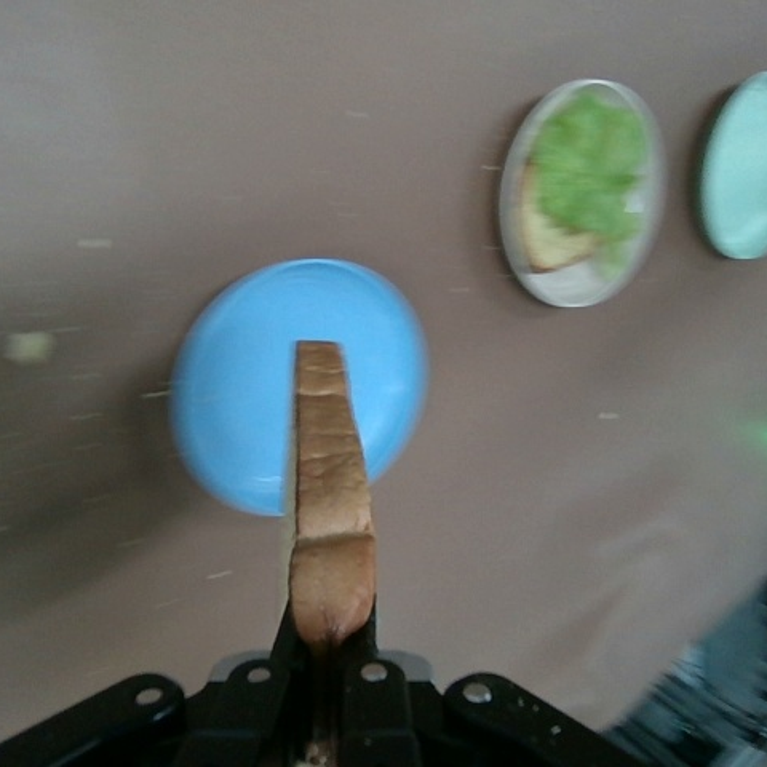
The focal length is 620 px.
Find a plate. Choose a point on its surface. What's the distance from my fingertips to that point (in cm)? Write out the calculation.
Where the fingertips would meet: at (330, 624), depth ≈ 16.4 cm
Plate: at (582, 283), depth ≈ 60.0 cm
Forward = object depth − fingertip depth = 60.0 − 16.4 = 43.6 cm
Right of the fingertips ≈ 21.7 cm
Down from the fingertips ≈ -16.6 cm
Straight-line distance = √(forward² + right² + down²) = √(43.6² + 21.7² + (-16.6)²) = 51.5 cm
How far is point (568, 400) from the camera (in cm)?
65.8
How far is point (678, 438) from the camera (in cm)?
79.1
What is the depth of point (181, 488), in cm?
46.0
